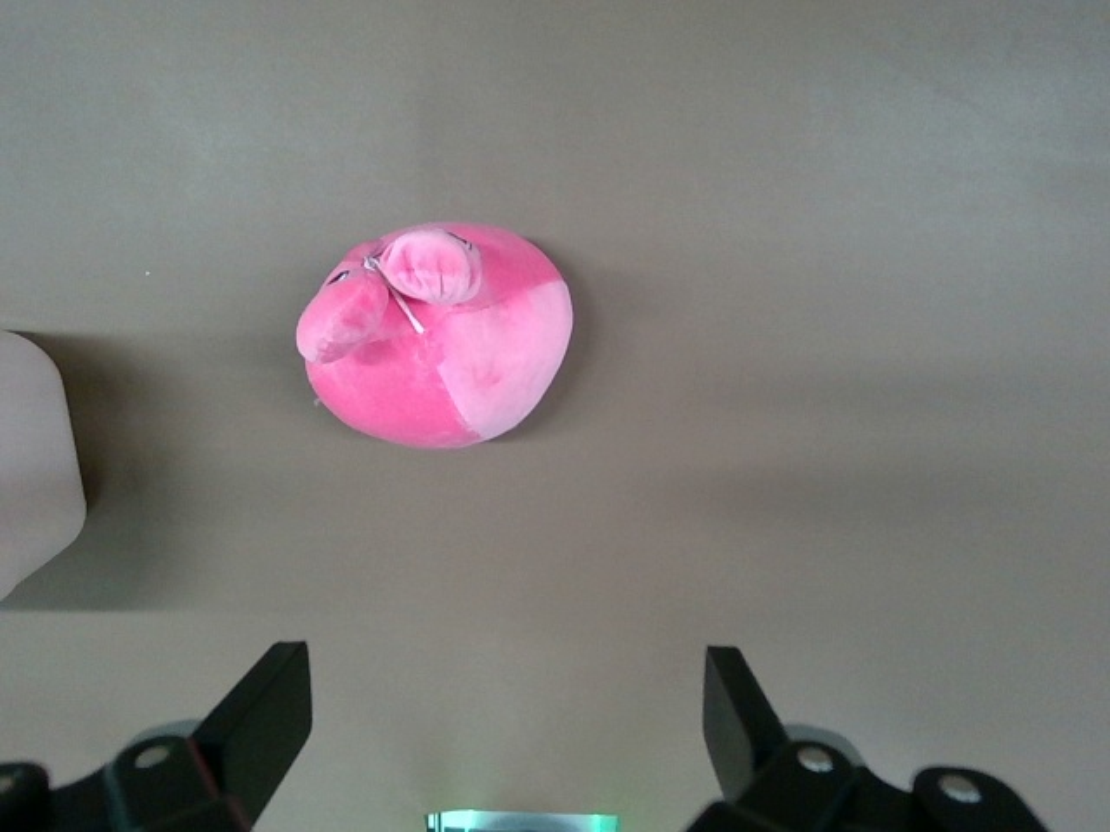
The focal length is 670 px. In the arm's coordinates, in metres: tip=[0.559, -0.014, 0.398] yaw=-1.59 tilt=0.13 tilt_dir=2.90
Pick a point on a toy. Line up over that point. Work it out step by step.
Toy: at (434, 338)
Where the gripper would land: (554, 375)
Offset right in the picture ≈ -0.067 m
Offset up in the picture ≈ 0.049 m
Picture right, in the arm's axes = (cos(yaw), sin(yaw)) = (cos(-1.59), sin(-1.59)) = (-0.019, -1.000)
Picture up, in the arm's axes = (-sin(yaw), cos(yaw)) = (1.000, -0.019)
Move = offset right × picture right + offset up × picture up = -0.067 × (-0.019, -1.000) + 0.049 × (1.000, -0.019) = (0.050, 0.066) m
New position = tip + move = (0.559, -0.014) + (0.050, 0.066) = (0.609, 0.052) m
Length of the move = √(0.050² + 0.066²) = 0.083 m
Lined up before the move (within 0.02 m)? 0.083 ≥ 0.02, so no
